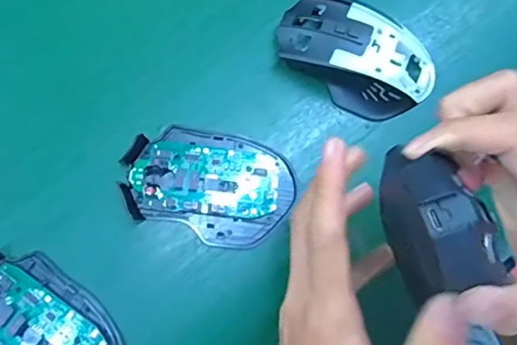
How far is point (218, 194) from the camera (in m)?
0.358
